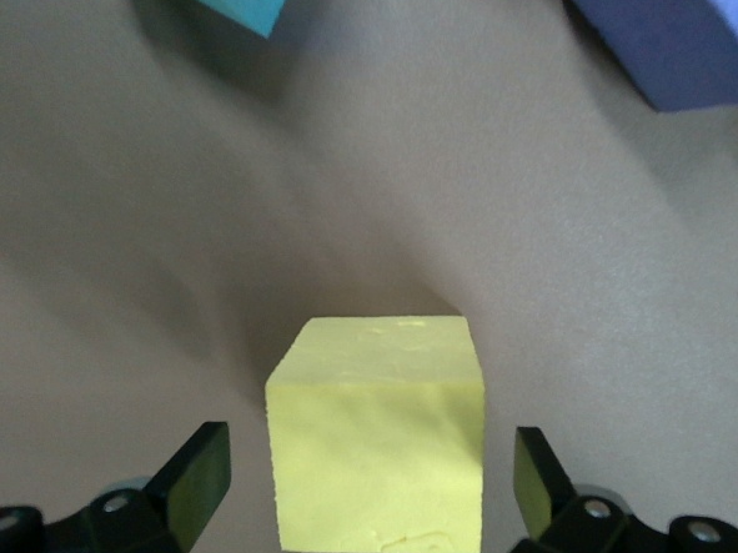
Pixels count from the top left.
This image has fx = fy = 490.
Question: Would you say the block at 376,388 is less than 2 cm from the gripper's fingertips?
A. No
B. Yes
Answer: A. No

